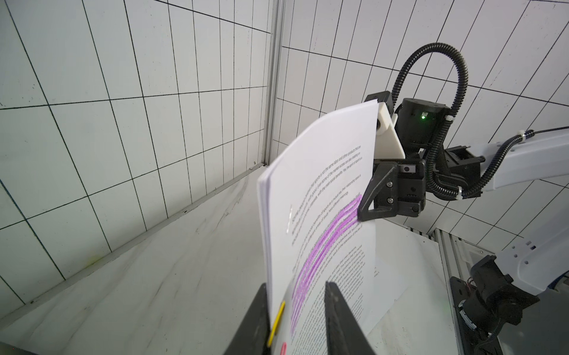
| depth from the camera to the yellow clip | 0.079 metres |
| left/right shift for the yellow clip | 0.010 metres to the left |
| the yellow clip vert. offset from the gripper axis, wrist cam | 0.002 metres down |
